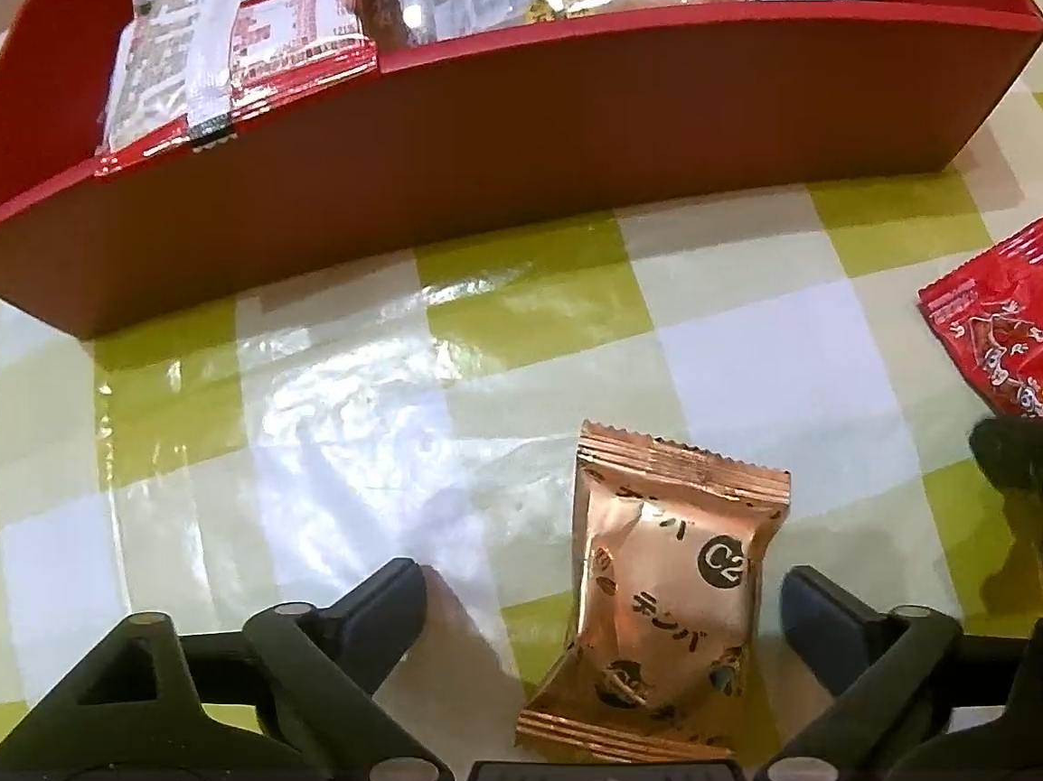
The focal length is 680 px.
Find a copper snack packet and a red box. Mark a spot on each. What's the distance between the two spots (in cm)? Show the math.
Copper snack packet: at (664, 596), depth ≈ 14.1 cm
Red box: at (520, 144), depth ≈ 14.0 cm
Offset in the image plane ≈ 10.3 cm
Depth offset = 14.1 - 14.0 = 0.1 cm
Distance = √(offset in the image plane² + depth offset²) = √(10.3² + 0.1²) = 10.3 cm
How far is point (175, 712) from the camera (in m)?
0.061
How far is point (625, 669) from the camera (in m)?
0.137
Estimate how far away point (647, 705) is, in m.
0.136
